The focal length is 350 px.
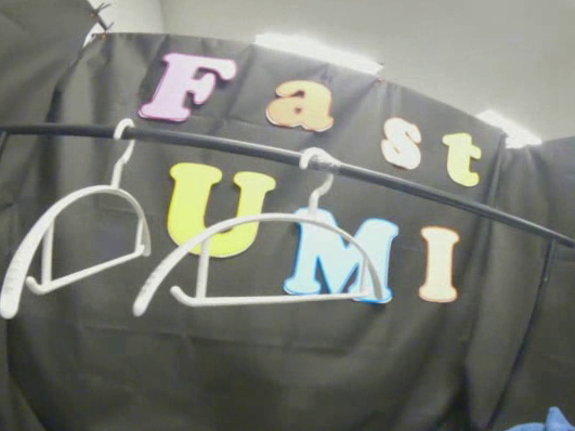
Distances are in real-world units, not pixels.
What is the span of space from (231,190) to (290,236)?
26.2 cm

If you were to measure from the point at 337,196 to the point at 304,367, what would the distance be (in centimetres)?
65.5

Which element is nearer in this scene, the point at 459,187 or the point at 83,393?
the point at 83,393

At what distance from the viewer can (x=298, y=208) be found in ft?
3.781

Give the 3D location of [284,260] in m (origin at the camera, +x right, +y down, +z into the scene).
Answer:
(-0.011, 0.163, 1.103)

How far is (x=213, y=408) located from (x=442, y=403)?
0.889 meters

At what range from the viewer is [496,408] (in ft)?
2.950

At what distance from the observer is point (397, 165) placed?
1276mm

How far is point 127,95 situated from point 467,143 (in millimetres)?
1350

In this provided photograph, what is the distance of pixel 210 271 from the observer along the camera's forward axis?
1047mm

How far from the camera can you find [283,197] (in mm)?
1152

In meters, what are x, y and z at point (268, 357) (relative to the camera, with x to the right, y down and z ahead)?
(-0.069, 0.484, 0.964)

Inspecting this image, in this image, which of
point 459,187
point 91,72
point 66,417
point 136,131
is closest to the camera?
point 136,131

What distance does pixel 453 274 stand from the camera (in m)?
1.208

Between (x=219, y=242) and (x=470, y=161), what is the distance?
107.1 centimetres

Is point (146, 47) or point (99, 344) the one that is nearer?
point (99, 344)

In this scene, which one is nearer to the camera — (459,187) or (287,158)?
(287,158)

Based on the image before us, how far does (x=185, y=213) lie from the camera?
1073 millimetres

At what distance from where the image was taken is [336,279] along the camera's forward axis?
1102 millimetres

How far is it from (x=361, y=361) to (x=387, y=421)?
0.322m

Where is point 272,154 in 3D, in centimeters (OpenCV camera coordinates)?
(-2.0, -8.6, 41.8)

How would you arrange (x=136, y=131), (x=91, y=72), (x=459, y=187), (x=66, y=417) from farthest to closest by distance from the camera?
(x=459, y=187) → (x=91, y=72) → (x=66, y=417) → (x=136, y=131)

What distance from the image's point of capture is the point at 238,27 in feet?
4.000
